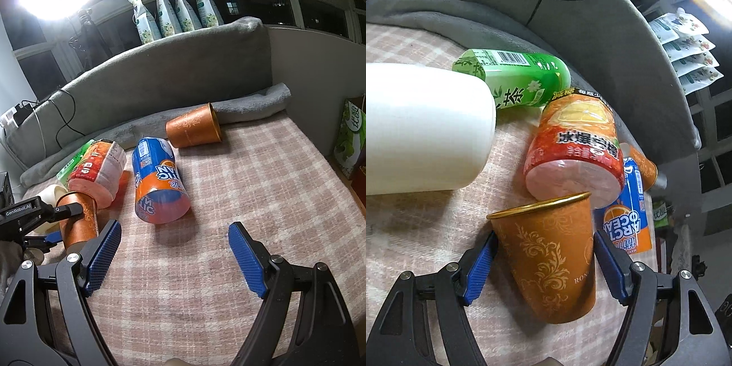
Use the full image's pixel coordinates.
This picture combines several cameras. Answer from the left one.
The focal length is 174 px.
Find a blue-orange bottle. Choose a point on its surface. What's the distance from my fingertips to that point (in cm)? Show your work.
Where the fingertips would meet: pixel (174, 225), depth ≈ 12.9 cm
Blue-orange bottle: pixel (158, 183), depth ≈ 18.6 cm
Forward = object depth − fingertip depth = 18.6 − 12.9 = 5.7 cm
Right of the fingertips ≈ -1.7 cm
Down from the fingertips ≈ -3.0 cm
Distance = √(forward² + right² + down²) = √(5.7² + (-1.7)² + (-3.0)²) = 6.7 cm
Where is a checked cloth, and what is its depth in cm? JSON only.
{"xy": [257, 183], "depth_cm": 21.5}
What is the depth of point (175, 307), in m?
0.142
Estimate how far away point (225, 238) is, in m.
0.179
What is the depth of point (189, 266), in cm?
17.1
